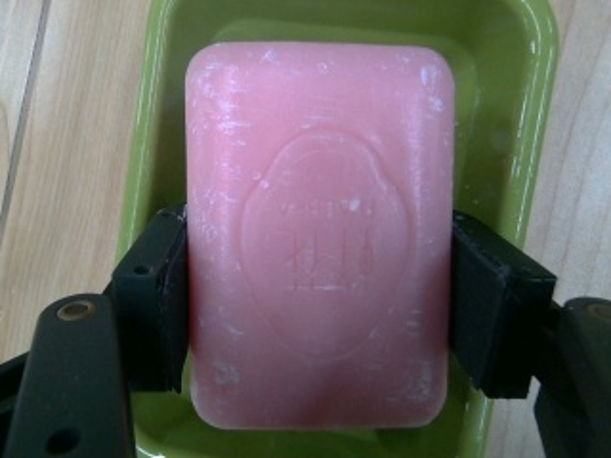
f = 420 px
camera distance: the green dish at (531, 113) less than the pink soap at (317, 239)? no
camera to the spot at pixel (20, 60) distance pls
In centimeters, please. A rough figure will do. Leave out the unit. 13
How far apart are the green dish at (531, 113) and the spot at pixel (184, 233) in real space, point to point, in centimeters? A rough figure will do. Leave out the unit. 8
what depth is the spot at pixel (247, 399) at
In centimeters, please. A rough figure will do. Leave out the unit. 7
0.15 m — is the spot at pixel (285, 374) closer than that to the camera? yes
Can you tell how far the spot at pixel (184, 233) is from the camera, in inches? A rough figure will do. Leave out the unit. 3
